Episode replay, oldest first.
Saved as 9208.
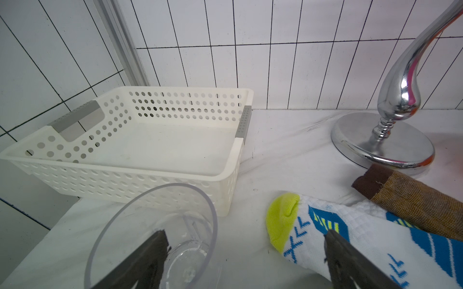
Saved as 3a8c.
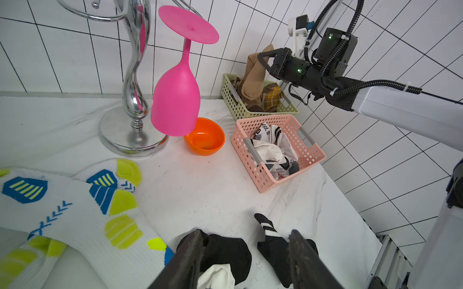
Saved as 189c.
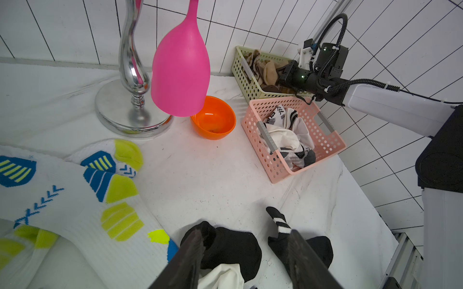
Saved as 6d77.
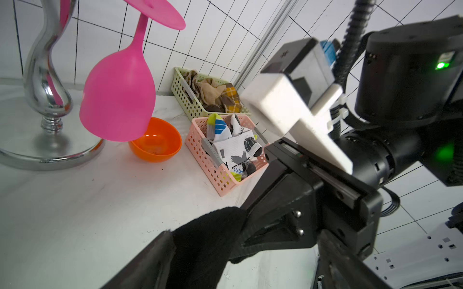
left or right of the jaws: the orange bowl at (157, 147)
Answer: left
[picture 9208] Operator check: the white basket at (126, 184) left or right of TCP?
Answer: left
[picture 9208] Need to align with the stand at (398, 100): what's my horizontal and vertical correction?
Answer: right: 23.0 cm and up: 3.6 cm
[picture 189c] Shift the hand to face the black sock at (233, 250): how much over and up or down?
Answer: left: 1.1 cm and down: 20.5 cm
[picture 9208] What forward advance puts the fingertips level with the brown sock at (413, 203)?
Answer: 6.8 cm
